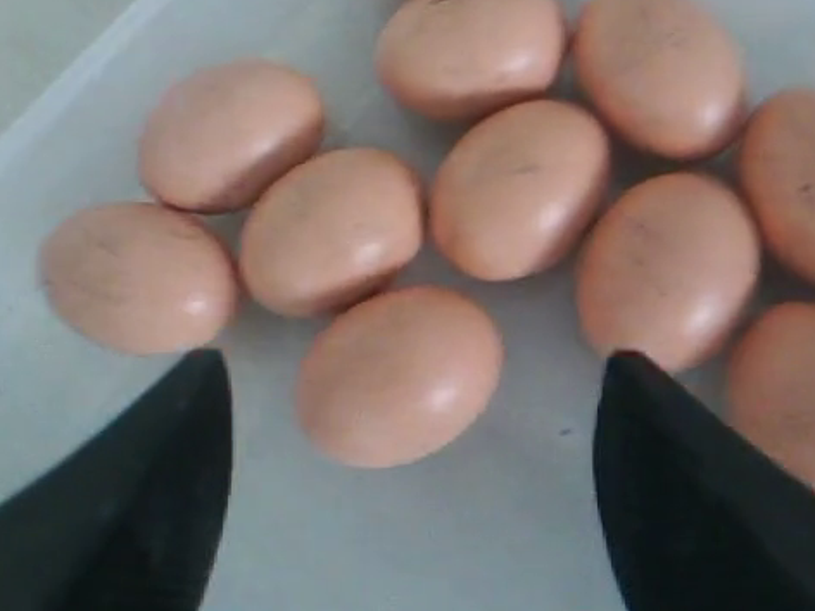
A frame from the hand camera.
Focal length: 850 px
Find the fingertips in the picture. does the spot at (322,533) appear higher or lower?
lower
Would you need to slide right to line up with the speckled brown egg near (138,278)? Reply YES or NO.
NO
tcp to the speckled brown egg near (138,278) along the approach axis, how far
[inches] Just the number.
4.1
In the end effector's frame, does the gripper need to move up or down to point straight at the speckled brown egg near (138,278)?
down
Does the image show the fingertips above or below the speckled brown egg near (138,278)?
below
